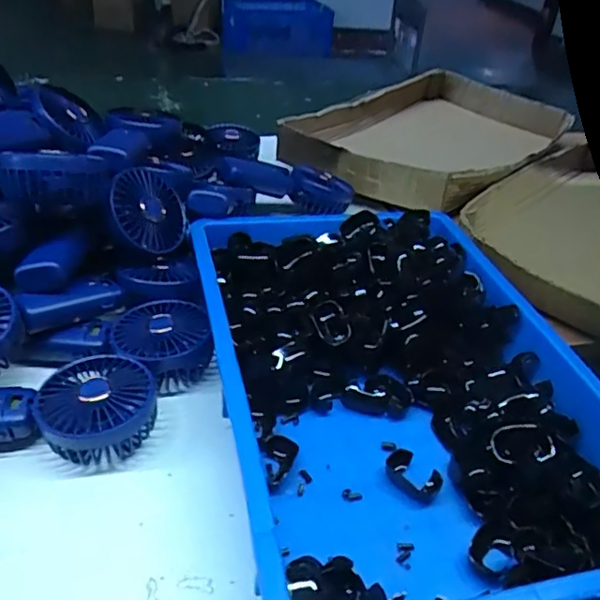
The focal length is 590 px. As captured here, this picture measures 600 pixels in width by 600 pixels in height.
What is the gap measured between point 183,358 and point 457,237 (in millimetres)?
324

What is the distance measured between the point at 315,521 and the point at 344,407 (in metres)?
0.12

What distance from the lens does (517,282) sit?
0.64 meters

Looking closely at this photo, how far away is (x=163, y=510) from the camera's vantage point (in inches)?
16.55

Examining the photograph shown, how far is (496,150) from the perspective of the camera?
1.21 metres

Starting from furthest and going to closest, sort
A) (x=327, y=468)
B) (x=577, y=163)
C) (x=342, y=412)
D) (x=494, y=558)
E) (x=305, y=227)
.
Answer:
(x=577, y=163) > (x=305, y=227) > (x=342, y=412) > (x=327, y=468) > (x=494, y=558)

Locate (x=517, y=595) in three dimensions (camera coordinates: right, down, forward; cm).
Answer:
(11.6, 15.8, 31.6)

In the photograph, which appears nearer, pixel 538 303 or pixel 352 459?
pixel 352 459

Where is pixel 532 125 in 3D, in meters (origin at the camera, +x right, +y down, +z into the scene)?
(0.465, -0.349, 1.181)

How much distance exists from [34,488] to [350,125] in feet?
2.84

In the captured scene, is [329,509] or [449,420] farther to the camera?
[449,420]

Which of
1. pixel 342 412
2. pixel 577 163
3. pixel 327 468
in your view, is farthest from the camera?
pixel 577 163

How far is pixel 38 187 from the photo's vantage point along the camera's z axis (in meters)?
0.52

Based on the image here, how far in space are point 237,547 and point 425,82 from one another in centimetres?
108.0

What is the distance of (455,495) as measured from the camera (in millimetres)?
445

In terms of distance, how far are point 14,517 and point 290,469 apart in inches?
7.63

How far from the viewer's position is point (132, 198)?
57.1 centimetres

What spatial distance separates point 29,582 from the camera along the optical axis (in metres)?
0.37

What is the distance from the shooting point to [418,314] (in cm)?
53.4

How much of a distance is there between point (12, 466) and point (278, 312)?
0.25m

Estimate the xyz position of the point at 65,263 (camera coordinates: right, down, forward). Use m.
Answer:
(-0.207, -0.032, 0.521)

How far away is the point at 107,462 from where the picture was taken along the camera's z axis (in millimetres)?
449
